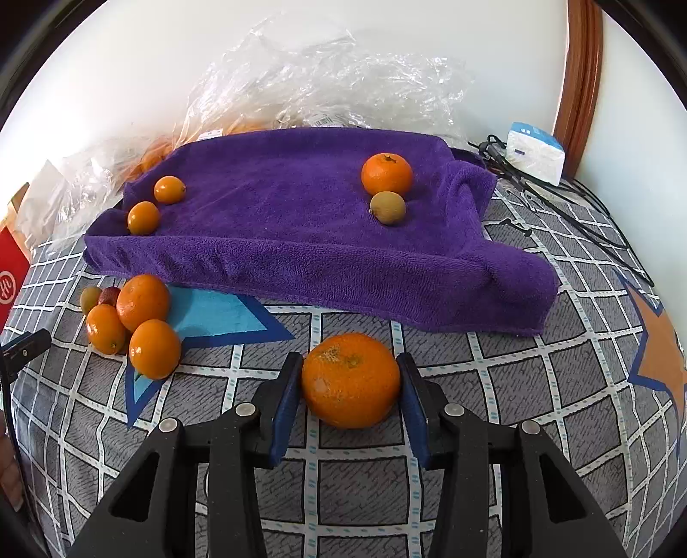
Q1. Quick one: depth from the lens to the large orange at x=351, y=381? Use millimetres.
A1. 92

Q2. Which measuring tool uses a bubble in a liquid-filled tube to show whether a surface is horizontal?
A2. A spirit level uses a bubble in a tube to show whether a surface is horizontal.

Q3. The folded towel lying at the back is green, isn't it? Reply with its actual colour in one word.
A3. Purple

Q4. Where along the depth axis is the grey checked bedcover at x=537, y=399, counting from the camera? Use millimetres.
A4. 103

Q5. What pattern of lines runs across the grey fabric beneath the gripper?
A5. Pale lines cross over the grey fabric to form a checked grid.

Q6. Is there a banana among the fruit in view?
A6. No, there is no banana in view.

